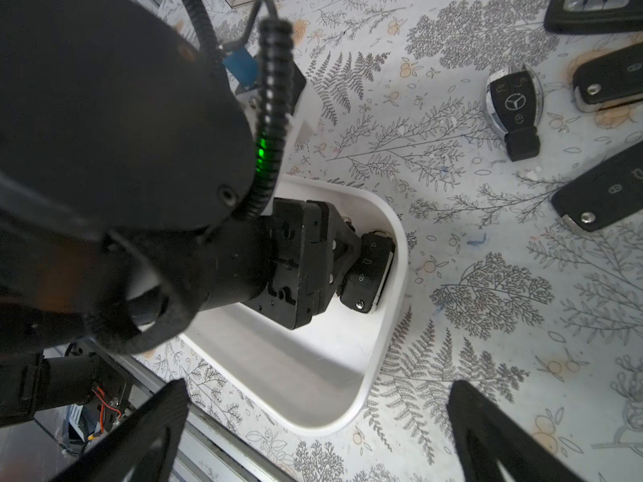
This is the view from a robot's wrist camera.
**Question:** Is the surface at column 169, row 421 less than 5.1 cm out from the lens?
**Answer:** nope

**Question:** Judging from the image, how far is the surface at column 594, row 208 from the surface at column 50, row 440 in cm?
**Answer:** approx. 74.9 cm

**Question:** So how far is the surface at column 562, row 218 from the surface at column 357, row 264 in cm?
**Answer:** approx. 14.4 cm

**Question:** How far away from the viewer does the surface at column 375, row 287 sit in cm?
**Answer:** approx. 21.9 cm

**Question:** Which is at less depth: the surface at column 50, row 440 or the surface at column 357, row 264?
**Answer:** the surface at column 357, row 264

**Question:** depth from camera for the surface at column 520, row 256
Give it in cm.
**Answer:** approx. 19.8 cm

